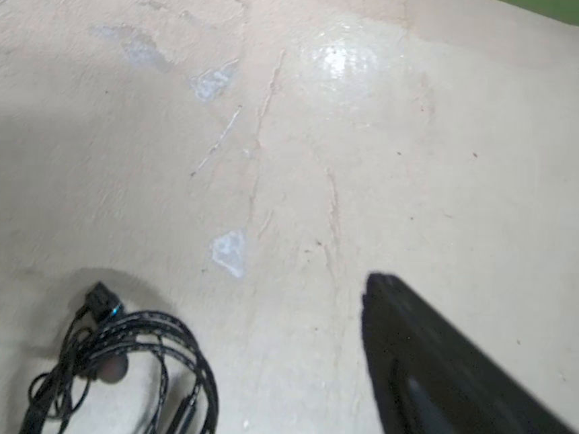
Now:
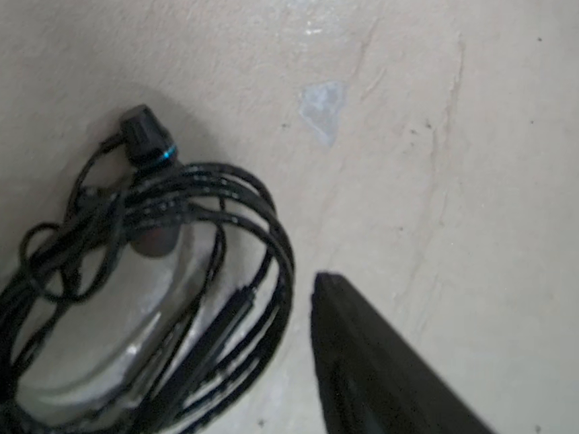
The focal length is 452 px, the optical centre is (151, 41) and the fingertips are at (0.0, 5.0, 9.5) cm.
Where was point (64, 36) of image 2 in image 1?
[45, 249]
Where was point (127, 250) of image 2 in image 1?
[98, 381]
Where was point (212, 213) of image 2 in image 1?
[151, 347]
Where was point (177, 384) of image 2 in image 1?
out of view
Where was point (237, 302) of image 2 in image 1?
[183, 408]
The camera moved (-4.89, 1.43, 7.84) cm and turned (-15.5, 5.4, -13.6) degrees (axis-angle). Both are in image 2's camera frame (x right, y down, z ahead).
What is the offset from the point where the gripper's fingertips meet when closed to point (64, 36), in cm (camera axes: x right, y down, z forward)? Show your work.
Match in image 1: (45, 249)
Lens distortion: small
With the camera's turn undone = (45, 249) rotated by (15.5, -5.4, 13.6) degrees = (-22, 86)
Parallax in x = -22 − 64 = -86 px
Pixels from centre = -22 − 151 = -173 px
Depth = (focal length × move right − pixels from centre × move ahead) / parallax = (452 × (-4.89) − (-173) × 7.84) / (-86) = (-2210.28 − (-1356.32)) / (-86) = -853.96 / (-86) = 9.9 cm
Right of the camera = (x − centre x) × depth / focal length = (64 − 151) × 9.9 / 452 = -1.9 cm
Down from the camera = (y − centre y) × depth / focal length = (36 − 41) × 9.9 / 452 = -0.1 cm
From the fingertips = (right, down, depth) − fingertips = (-1.9, -0.1, 9.9) − (0.0, 5.0, 9.5) = (-1.9, -5.1, 0.4) cm
Would the fingertips close on that exact spot? no
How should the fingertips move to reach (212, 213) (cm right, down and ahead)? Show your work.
Match in image 1: (151, 347)
Lens distortion: small
With the camera's turn undone = (151, 347) rotated by (15.5, -5.4, 13.6) degrees = (61, 184)
Parallax in x = 61 − 212 = -151 px
Pixels from centre = 61 − 151 = -90 px
Depth = (focal length × move right − pixels from centre × move ahead) / parallax = (452 × (-4.89) − (-90) × 7.84) / (-151) = (-2210.28 − (-705.6)) / (-151) = -1504.68 / (-151) = 10.0 cm
Right of the camera ≈ 1.3 cm
Down from the camera ≈ 3.6 cm
From the fingertips = (right, down, depth) − fingertips = (1.3, 3.6, 10.0) − (0.0, 5.0, 9.5) = (1.3, -1.4, 0.5) cm
Would the fingertips close on that exact spot? maybe
